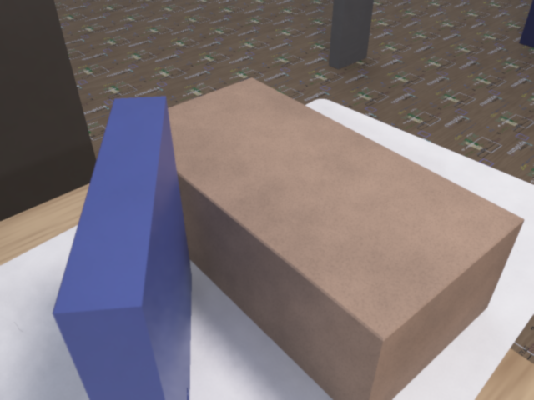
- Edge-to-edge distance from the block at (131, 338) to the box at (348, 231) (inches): 0.3 inches
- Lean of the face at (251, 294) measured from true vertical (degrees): 0 degrees
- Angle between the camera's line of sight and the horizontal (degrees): 39 degrees
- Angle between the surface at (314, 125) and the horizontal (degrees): 0 degrees
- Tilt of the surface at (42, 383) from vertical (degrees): 90 degrees
